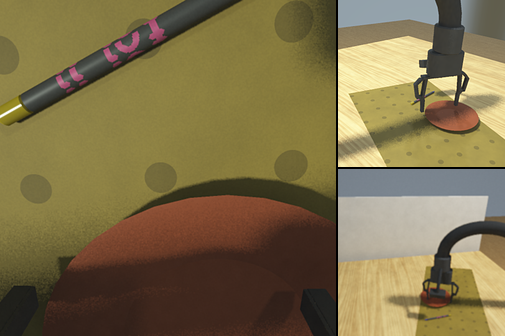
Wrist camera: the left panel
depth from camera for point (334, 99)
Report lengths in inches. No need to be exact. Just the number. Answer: 4
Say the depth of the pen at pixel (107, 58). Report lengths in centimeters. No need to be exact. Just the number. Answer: 10
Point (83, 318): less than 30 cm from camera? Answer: Yes
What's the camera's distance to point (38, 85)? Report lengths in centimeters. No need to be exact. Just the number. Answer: 10
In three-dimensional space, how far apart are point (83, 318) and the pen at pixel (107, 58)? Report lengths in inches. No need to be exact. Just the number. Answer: 4
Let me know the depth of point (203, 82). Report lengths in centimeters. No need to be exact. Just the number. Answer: 10
